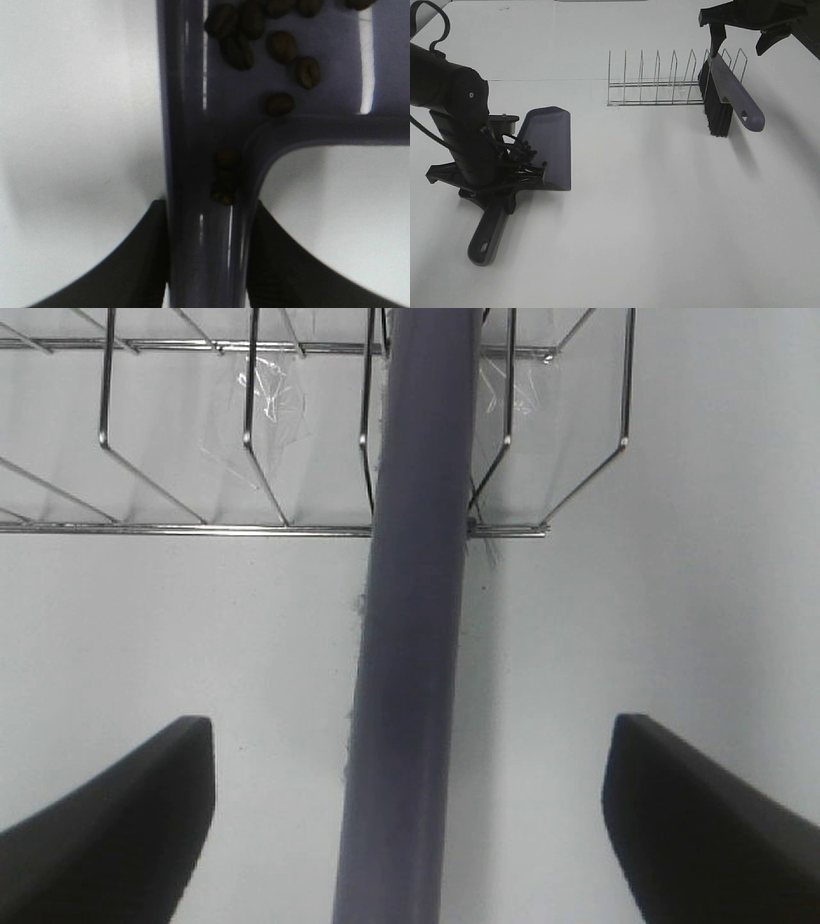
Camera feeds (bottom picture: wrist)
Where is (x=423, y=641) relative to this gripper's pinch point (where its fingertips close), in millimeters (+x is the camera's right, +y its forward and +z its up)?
(3, 57, 18)

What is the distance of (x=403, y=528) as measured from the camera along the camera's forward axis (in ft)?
0.606

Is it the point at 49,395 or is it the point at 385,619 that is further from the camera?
the point at 49,395

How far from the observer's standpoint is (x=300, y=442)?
0.941ft

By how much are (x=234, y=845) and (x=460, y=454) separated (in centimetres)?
19.3

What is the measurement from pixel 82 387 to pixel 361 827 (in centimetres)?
23.2

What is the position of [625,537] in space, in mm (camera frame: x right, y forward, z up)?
(96, 288, 25)

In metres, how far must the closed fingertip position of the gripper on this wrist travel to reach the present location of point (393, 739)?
0.054

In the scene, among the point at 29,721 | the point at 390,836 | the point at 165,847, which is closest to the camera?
the point at 165,847

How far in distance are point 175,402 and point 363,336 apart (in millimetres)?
89

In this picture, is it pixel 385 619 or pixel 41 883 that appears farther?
pixel 385 619

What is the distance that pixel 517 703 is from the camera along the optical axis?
28.3 cm

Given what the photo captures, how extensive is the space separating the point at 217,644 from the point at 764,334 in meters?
0.282

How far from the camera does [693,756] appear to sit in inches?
4.00

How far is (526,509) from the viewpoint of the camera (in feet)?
0.944

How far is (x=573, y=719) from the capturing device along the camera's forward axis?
28.3 centimetres

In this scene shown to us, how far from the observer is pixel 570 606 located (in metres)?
0.286

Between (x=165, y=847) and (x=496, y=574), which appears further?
(x=496, y=574)

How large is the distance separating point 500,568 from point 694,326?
5.56 inches

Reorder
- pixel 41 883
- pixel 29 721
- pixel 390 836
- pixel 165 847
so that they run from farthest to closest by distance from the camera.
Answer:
pixel 29 721 > pixel 390 836 > pixel 165 847 > pixel 41 883

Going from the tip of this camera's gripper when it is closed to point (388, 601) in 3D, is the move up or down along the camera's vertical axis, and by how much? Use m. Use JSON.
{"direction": "up", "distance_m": 0.029}

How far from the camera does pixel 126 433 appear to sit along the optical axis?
0.934 feet

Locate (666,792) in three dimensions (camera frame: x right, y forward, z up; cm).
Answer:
(3.9, 9.8, -3.0)

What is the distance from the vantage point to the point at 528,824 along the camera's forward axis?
27.9 centimetres

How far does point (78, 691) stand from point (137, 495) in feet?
0.287

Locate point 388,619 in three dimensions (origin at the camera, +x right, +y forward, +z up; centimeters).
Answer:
(-0.6, 18.1, -0.7)

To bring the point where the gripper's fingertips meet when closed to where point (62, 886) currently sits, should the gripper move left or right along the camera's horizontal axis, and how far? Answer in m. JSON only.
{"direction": "left", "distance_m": 0.037}
